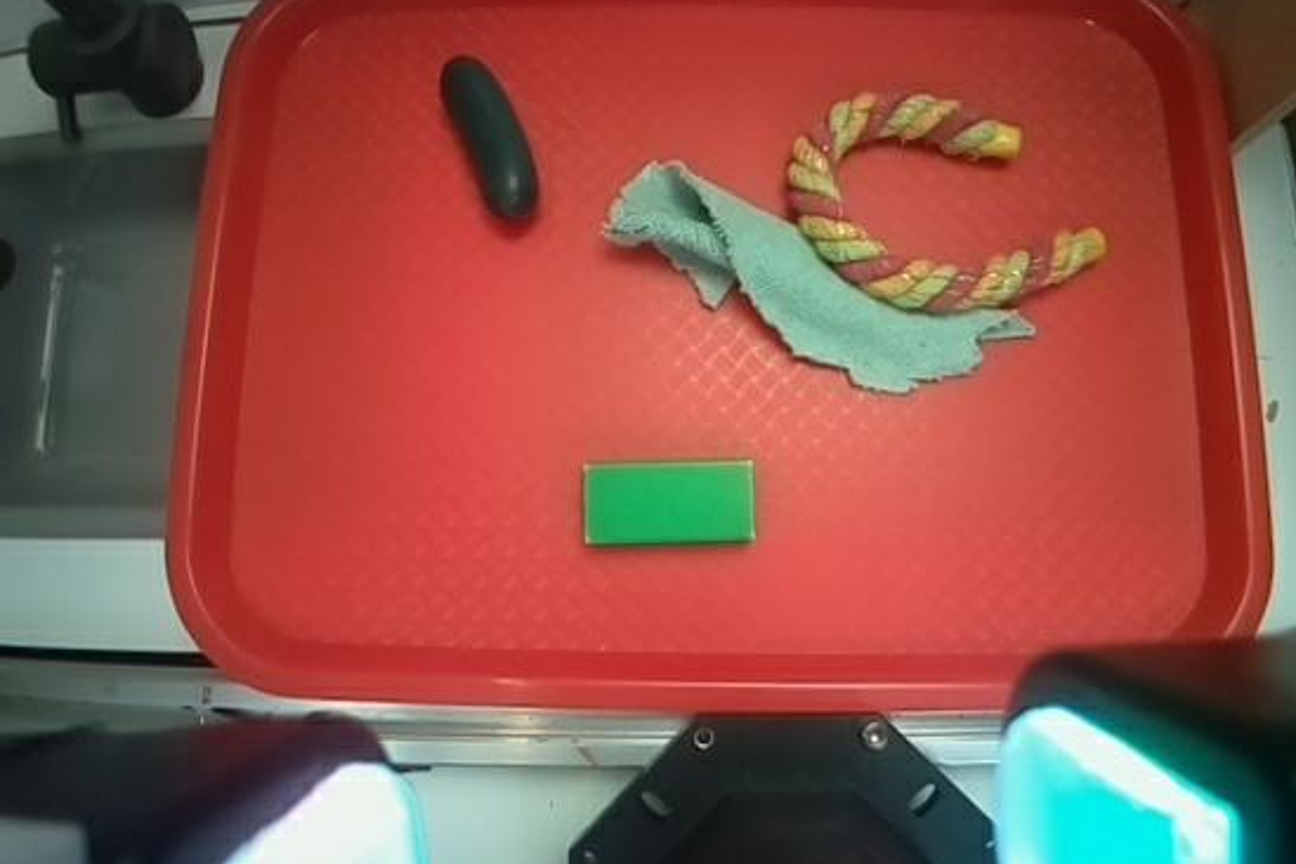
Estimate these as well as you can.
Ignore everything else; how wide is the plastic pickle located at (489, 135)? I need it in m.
I'd estimate 0.022m.
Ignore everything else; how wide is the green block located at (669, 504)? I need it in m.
I'd estimate 0.029m.
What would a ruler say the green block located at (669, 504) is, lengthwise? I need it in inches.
Looks like 2.3in.
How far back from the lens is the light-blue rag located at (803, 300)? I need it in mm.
Approximately 283mm.
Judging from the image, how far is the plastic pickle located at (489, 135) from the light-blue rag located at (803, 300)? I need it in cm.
Around 13.2cm, point to point.
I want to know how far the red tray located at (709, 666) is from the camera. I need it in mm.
Estimated at 272mm.
